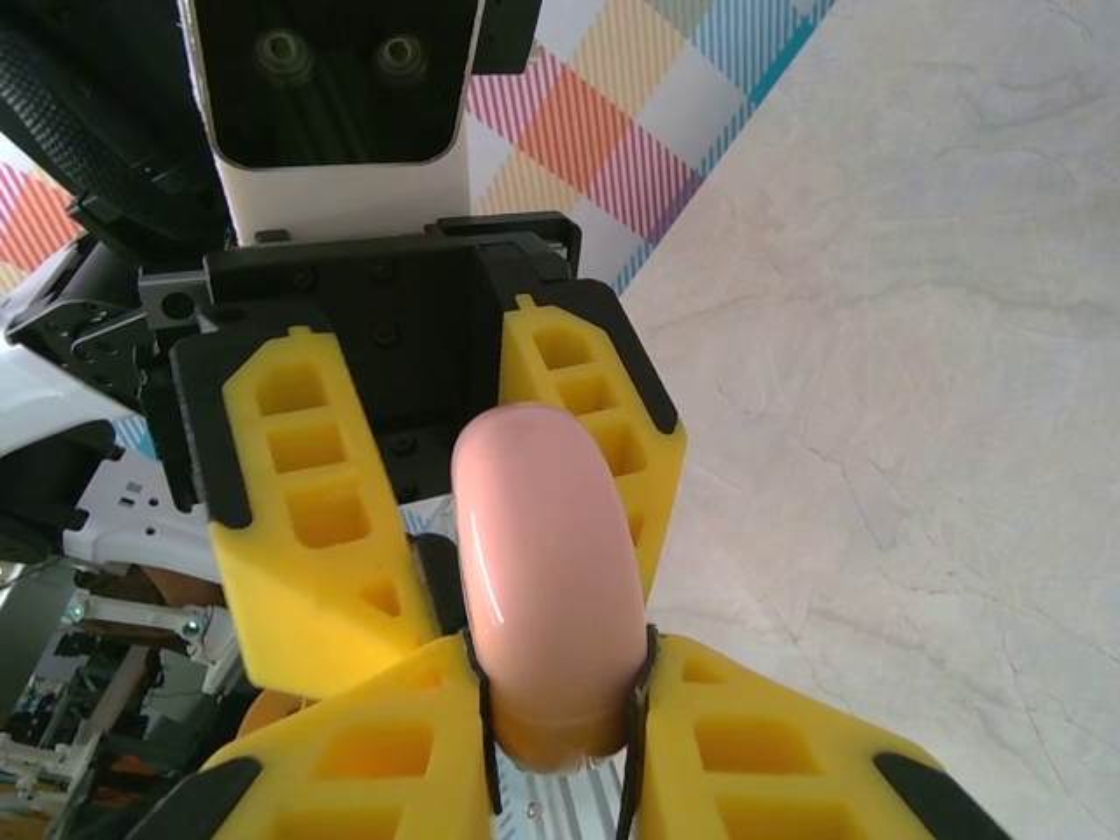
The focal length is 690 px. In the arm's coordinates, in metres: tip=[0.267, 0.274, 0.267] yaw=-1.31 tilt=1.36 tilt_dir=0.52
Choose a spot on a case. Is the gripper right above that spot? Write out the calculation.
Case: at (543, 560)
Spot straight below the gripper: right of the image
Gap right in the image ≈ 0.019 m, after correcting for the viewing angle (in raw pixels, the point is left of the landing spot)
Gap up in the image ≈ 0.002 m
Image right, in the arm's axes = (cos(yaw), sin(yaw)) = (cos(-1.31), sin(-1.31)) = (0.258, -0.966)
Image up, in the arm's axes = (-sin(yaw), cos(yaw)) = (0.966, 0.258)
Move = gap right × image right + gap up × image up = 0.019 × (0.258, -0.966) + 0.002 × (0.966, 0.258) = (0.007, -0.018) m
New position = tip + move = (0.267, 0.274) + (0.007, -0.018) = (0.274, 0.256) m
Length of the move = √(0.007² + (-0.018)²) = 0.019 m
Lined up (within 0.02 m)? 0.019 < 0.02, so yes
